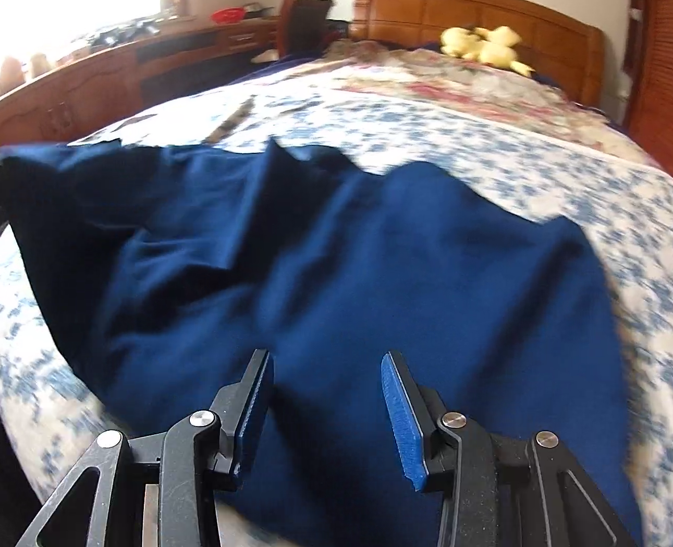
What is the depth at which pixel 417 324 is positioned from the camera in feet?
0.615

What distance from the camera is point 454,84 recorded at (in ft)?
3.420

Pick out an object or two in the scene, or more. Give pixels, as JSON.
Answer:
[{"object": "wooden dresser", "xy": [74, 87]}]

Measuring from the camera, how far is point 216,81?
1.371 metres

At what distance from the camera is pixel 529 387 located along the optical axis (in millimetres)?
151

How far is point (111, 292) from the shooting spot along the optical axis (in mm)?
171

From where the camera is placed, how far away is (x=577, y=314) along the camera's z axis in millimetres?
181

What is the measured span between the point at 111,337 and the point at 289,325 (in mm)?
108

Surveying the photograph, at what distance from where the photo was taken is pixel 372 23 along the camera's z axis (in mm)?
1458

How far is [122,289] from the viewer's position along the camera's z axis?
0.572 ft

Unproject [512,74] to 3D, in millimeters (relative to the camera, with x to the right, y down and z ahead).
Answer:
(839, -936, 1128)

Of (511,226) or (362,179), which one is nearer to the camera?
(511,226)

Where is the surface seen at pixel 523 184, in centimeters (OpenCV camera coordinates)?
(26.6, -12.6, 38.8)

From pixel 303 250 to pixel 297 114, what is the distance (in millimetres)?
450

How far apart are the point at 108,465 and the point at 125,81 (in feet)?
4.700

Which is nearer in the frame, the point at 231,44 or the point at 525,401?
the point at 525,401

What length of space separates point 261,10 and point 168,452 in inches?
100.68

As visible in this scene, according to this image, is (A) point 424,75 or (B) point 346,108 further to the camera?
(A) point 424,75
